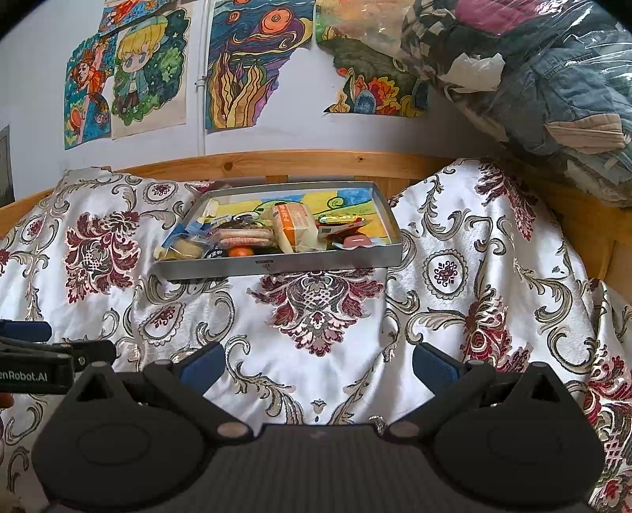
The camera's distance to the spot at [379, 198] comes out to 52 cm.
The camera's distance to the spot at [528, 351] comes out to 21 cm.
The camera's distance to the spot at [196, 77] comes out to 55 cm.
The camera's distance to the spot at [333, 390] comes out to 26 cm.
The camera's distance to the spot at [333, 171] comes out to 57 cm.
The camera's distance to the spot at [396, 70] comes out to 53 cm.
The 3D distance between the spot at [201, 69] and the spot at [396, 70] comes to 46 cm.
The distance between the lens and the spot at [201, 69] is 53 cm.
